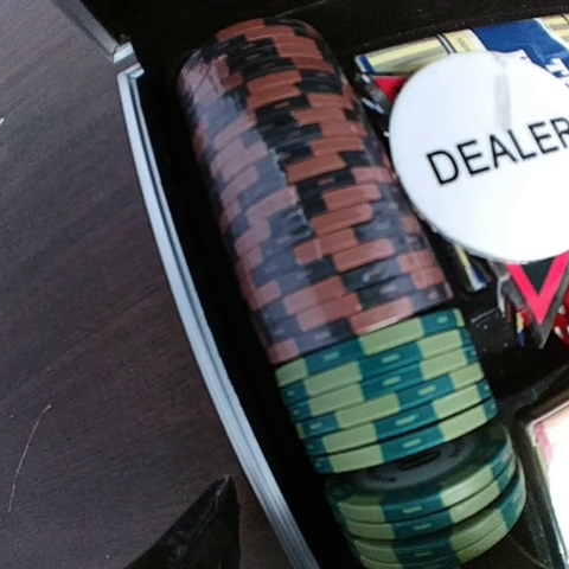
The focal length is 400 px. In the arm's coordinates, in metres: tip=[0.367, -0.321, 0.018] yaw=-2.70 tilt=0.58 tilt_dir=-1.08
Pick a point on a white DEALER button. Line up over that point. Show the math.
White DEALER button: at (500, 151)
Spot straight below the gripper: (337, 503)
Error right in the picture ≈ 0.033 m
Error up in the picture ≈ 0.076 m
Picture right, in the arm's axes = (cos(yaw), sin(yaw)) = (cos(-2.70), sin(-2.70)) = (-0.904, -0.427)
Picture up, in the arm's axes = (-sin(yaw), cos(yaw)) = (0.427, -0.904)
Move = error right * picture right + error up * picture up = 0.033 * (-0.904, -0.427) + 0.076 * (0.427, -0.904) = (0.003, -0.083) m
New position = tip + move = (0.367, -0.321) + (0.003, -0.083) = (0.370, -0.404) m
Length of the move = sqrt(0.003^2 + (-0.083)^2) = 0.083 m
Already lined up (within 0.02 m)? 0.083 >= 0.02, so no
